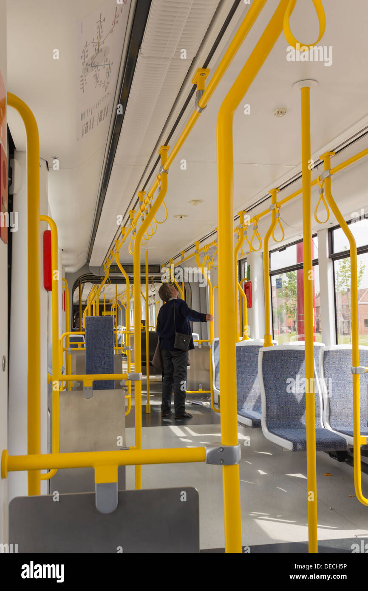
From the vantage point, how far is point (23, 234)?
281 centimetres

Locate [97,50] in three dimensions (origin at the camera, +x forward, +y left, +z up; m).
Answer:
(2.17, 0.40, 1.13)

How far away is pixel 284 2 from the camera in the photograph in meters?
1.06

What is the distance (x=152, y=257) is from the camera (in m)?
11.1

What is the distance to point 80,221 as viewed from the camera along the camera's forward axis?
6.45 m

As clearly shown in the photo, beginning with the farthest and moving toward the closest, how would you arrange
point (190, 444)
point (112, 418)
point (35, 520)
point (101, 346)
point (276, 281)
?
point (276, 281) > point (190, 444) > point (101, 346) > point (112, 418) > point (35, 520)

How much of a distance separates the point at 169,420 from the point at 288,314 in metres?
2.79

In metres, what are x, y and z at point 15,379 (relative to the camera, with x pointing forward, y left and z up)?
(2.59, 0.92, -0.46)

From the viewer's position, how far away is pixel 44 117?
114 inches

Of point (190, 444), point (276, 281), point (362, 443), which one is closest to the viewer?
point (362, 443)

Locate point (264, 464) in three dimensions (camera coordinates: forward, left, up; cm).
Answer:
(401, -69, -144)

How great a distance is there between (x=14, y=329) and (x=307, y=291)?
1.72 meters

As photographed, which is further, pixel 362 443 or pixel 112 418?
pixel 112 418

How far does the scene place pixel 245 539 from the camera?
2621 millimetres

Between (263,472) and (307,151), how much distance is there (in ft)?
9.22

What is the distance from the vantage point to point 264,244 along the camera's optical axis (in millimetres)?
2934

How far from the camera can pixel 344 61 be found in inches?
95.7

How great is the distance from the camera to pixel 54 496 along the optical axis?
974mm

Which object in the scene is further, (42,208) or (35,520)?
(42,208)

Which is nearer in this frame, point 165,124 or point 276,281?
point 165,124

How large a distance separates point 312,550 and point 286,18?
166 centimetres

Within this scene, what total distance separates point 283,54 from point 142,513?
223 cm

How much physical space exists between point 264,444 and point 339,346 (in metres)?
1.49
